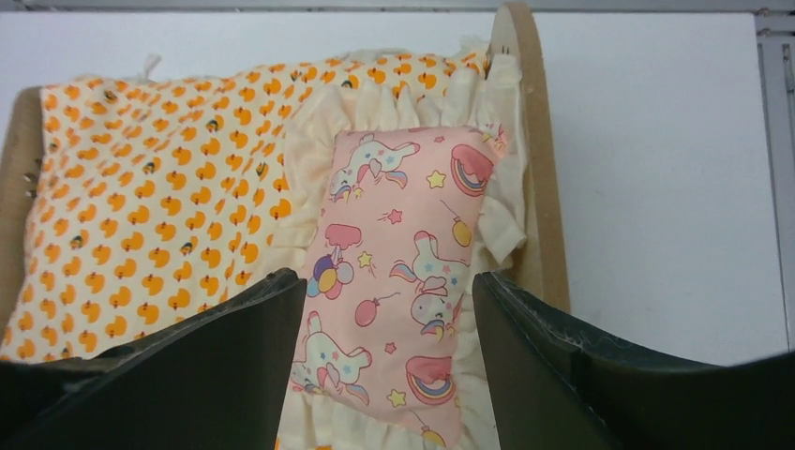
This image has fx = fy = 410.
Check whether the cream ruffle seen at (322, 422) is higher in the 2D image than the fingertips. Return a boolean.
False.

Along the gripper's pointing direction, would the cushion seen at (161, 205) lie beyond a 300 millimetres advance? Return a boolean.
False

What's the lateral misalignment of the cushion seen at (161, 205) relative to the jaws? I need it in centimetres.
For the fingers to line up with the cushion seen at (161, 205), the hand should shift 18.8 centimetres left.

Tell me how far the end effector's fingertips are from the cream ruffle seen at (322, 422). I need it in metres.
The Euclidean distance from the gripper fingertips to the cream ruffle seen at (322, 422) is 0.170 metres.

